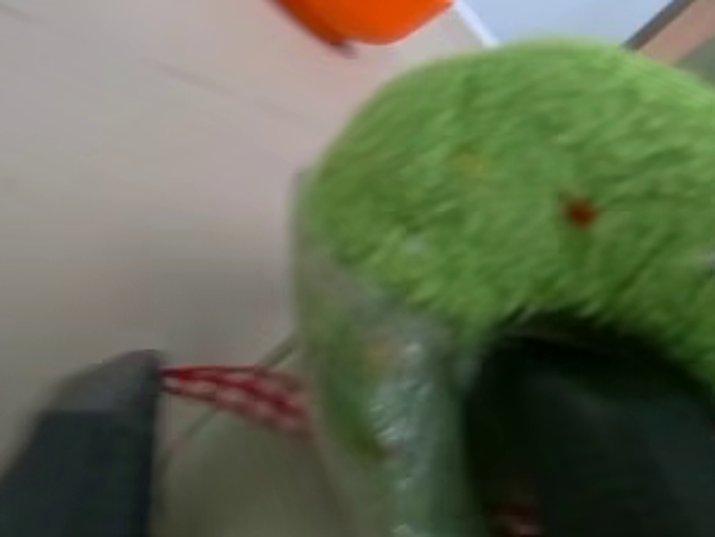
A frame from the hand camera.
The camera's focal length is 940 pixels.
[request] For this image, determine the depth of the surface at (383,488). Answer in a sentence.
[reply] From where the picture was taken, the surface at (383,488) is about 9.1 cm away.
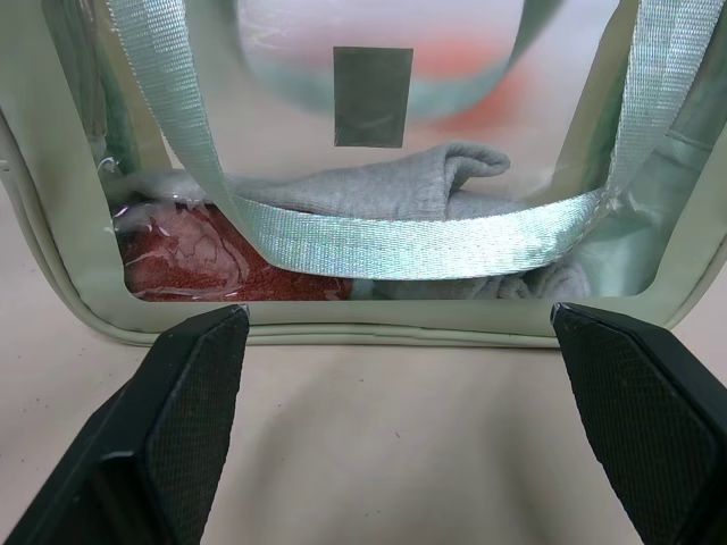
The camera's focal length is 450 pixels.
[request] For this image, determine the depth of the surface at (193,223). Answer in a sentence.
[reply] From where the picture was taken, the surface at (193,223) is about 16.6 cm away.
